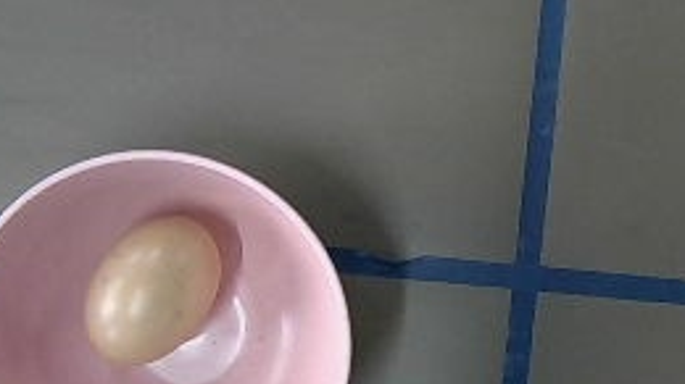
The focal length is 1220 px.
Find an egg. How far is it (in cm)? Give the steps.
Location: (151, 290)
Edges: (96, 349), (210, 235)
Size in pixels = sqrt((210 - 96)^2 + (349 - 235)^2) = 161 px
Physical size: about 5.6 cm
Depth = focal length * physical size / size in pixels = 1220 * 5.6 / 161 = 42.4 cm
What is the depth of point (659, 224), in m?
0.477
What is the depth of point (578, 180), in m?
0.476
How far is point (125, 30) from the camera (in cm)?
46.7
